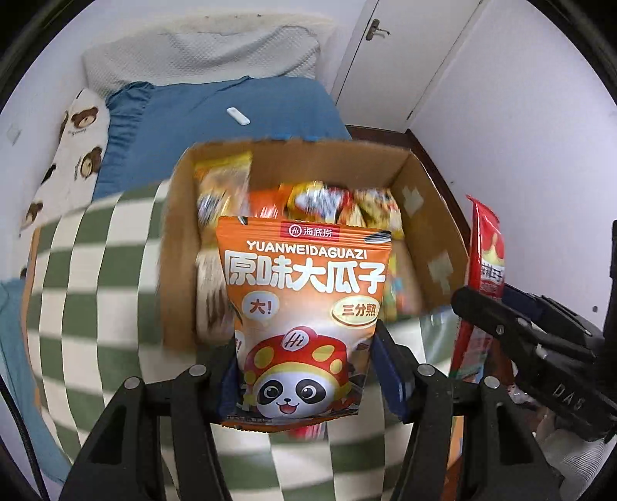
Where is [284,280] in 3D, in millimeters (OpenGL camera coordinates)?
(-10, -7, -90)

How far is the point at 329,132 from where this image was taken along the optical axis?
38.40 inches

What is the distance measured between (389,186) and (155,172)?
0.817 metres

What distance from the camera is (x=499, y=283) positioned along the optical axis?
0.368ft

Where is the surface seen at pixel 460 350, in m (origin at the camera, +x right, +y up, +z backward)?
(0.089, -0.053, -0.113)

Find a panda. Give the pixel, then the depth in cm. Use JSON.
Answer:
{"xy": [295, 379], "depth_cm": 9.2}

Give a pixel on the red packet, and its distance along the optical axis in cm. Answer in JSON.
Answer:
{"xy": [488, 254], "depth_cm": 11.1}

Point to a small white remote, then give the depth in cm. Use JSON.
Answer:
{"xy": [238, 116], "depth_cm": 90.9}

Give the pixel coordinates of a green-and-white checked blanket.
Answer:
[96,270]

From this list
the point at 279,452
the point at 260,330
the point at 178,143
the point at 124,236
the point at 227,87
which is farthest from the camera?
the point at 227,87

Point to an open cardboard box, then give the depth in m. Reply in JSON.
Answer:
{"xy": [432, 216], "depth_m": 0.303}

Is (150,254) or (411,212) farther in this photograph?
(411,212)

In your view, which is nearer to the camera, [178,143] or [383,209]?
[383,209]

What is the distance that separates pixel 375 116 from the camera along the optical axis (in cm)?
174.1

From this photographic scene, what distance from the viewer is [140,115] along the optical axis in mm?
782

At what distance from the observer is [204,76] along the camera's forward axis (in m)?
0.951

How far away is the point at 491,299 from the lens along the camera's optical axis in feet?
0.324

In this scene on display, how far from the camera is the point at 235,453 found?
0.218m

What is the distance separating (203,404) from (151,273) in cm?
27.0

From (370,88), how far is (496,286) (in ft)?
6.305

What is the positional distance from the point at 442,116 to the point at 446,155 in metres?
0.345

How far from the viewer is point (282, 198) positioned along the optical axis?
0.321 meters

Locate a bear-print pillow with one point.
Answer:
(73, 154)
